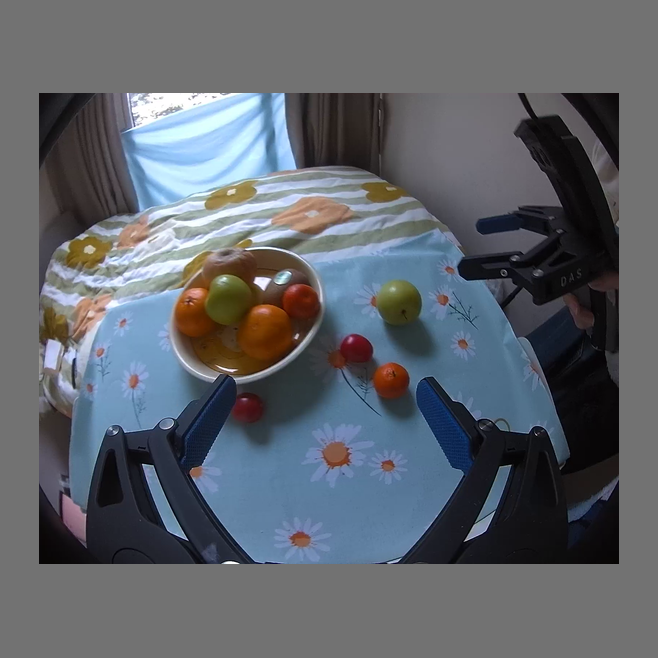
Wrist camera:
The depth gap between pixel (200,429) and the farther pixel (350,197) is 77 cm.
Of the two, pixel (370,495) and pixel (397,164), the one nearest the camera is pixel (370,495).
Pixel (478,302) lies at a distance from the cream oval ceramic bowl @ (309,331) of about 26 cm.
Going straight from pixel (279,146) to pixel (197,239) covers 93 cm.
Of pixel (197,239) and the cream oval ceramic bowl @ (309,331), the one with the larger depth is pixel (197,239).
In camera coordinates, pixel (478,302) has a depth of 29 cm.
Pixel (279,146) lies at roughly 113 cm from the camera.
